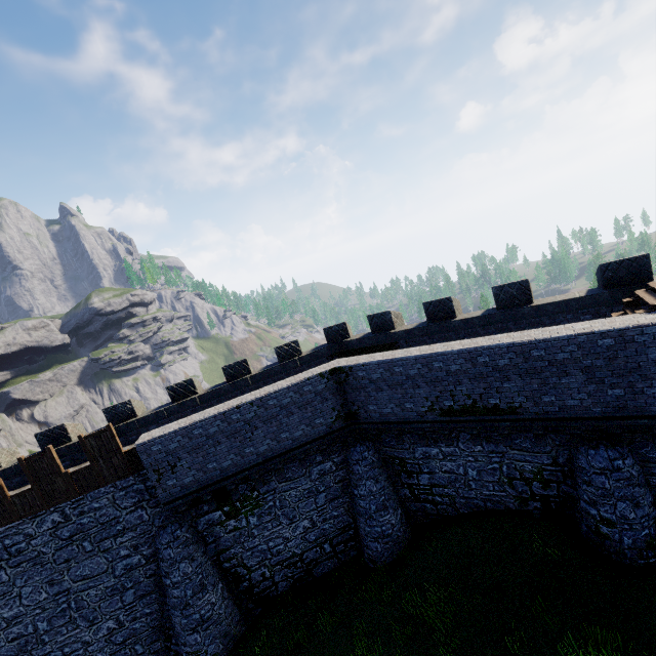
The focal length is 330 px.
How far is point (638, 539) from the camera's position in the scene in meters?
9.20

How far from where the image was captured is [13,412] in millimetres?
72875

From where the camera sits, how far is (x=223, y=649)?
12.5 metres

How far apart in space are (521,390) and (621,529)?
15.0 feet

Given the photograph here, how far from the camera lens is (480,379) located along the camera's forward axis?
10.9m

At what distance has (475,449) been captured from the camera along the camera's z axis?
12.2 m

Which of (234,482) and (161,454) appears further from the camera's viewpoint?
(234,482)

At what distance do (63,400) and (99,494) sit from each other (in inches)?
3345

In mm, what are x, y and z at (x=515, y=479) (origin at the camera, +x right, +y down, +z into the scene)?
(6746, 5452, 11828)

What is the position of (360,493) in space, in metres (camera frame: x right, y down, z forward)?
(1.38, 7.06, 13.99)

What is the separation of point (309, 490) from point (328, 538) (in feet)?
8.42

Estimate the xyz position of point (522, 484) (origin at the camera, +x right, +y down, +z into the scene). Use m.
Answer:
(6.96, 5.60, 11.75)

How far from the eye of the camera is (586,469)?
393 inches

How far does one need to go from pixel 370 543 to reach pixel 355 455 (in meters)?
3.63

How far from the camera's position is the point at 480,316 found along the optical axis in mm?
14070

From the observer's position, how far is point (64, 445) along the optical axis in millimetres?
15383

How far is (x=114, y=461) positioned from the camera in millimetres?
12547

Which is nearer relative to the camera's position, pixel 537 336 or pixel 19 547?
pixel 537 336

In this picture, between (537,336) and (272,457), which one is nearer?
(537,336)

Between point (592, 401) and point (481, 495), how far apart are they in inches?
224

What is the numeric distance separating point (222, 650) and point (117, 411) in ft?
35.7
